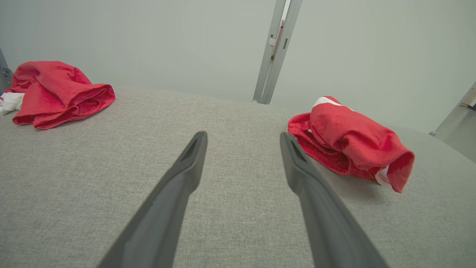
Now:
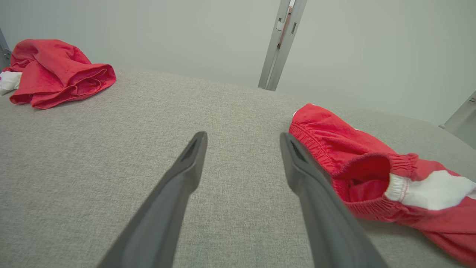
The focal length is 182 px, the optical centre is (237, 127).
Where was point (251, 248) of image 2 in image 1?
[247, 260]
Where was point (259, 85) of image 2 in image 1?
[254, 99]
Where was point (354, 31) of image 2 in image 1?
[343, 45]
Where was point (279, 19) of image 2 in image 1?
[271, 36]
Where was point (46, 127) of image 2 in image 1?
[48, 147]
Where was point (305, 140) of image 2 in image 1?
hidden
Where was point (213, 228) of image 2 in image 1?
[210, 242]
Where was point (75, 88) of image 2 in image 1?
[76, 108]
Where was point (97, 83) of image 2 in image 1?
[97, 103]
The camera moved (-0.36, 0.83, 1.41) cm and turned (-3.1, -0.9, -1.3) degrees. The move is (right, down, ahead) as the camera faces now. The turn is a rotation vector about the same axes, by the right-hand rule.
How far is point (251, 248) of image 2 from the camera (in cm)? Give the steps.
Same point in image 1: (247, 260)
Lens distortion: small
Corrected for the turn = (247, 260) rotated by (3.1, 0.9, 1.3) degrees = (247, 246)
Disparity in x = 247 - 251 = -4 px, too small to triangulate
Depth ~ 15.8 cm
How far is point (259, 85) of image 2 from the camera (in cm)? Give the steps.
Same point in image 1: (254, 99)
Lens distortion: small
Corrected for the turn = (254, 99) rotated by (3.1, 0.9, 1.3) degrees = (258, 89)
Disparity in y = 89 - 85 = 4 px, too small to triangulate
Depth ~ 75.7 cm
